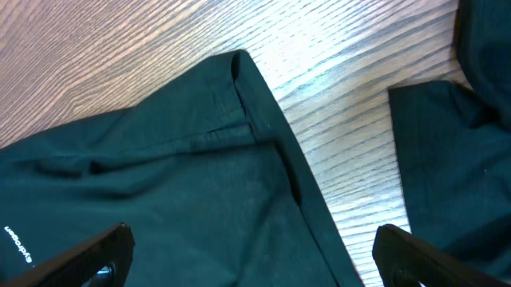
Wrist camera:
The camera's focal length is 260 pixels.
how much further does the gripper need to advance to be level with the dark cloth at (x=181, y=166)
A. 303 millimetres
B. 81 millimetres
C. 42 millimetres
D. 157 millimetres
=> D
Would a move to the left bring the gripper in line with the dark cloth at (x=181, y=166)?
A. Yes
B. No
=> A
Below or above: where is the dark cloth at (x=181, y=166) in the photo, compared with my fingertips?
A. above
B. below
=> A
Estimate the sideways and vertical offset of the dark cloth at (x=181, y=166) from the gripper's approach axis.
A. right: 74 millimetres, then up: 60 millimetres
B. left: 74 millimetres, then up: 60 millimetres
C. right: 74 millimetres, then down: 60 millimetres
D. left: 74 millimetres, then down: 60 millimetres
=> D
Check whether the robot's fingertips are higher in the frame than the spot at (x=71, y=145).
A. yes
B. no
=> B
